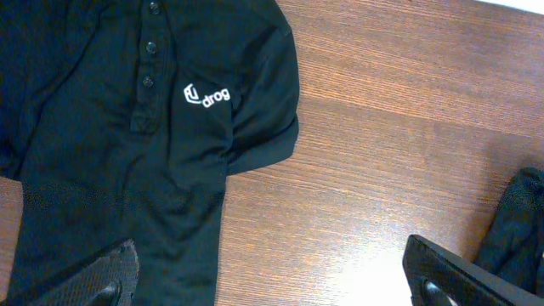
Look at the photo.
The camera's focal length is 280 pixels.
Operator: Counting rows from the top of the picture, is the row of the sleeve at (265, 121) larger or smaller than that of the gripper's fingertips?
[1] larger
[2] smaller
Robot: [2] smaller
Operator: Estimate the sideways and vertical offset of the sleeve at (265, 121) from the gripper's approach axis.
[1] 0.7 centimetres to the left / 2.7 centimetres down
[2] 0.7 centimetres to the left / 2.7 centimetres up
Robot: [1] 0.7 centimetres to the left / 2.7 centimetres down
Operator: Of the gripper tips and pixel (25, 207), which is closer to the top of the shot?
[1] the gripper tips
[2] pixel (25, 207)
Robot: [2] pixel (25, 207)
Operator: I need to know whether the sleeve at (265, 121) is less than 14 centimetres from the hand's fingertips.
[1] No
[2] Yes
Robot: [1] No
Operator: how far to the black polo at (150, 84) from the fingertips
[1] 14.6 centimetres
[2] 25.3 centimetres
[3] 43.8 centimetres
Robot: [2] 25.3 centimetres
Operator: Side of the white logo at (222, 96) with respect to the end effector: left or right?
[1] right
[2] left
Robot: [2] left
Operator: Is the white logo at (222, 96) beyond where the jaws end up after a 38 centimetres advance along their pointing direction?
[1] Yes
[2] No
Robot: [2] No
